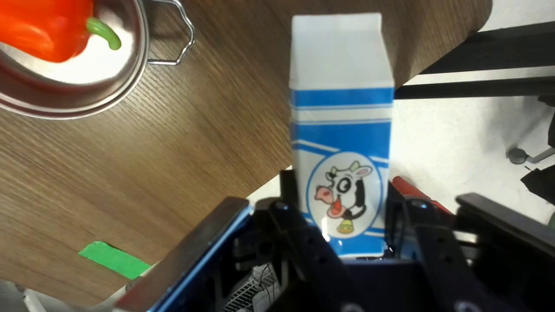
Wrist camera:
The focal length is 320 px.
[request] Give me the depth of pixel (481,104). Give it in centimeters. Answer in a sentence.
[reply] Pixel (481,104) has a depth from the camera of 140.5 cm.
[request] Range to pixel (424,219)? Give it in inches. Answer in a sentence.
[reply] The range from the camera to pixel (424,219) is 4.6 in.
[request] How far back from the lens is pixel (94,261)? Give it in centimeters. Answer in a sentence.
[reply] The depth of pixel (94,261) is 28.2 cm.
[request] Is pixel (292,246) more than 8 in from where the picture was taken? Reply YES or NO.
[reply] NO
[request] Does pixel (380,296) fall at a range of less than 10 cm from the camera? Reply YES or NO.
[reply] YES
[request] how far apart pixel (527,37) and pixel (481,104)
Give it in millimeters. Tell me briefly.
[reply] Straight-line distance, pixel (527,37) to pixel (481,104): 1376 mm.
